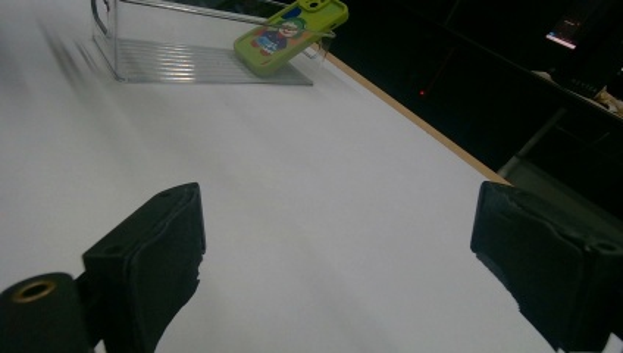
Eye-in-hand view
how far away is the phone at (293,36) from pixel (184,171)
8.8 inches
Find the depth of the phone at (293,36).
14.7 inches
What's the as-the-crow-flies distance from pixel (328,253) to pixel (316,240)?
0.5 inches
Camera-to-pixel (316,240) range?
8.9 inches
between pixel (184,171) and pixel (312,27) which is further from camera
pixel (312,27)
Which one is closer to the lens, pixel (328,253) or pixel (469,87), in this image?
pixel (328,253)
farther from camera: pixel (347,83) or pixel (102,22)?
pixel (347,83)
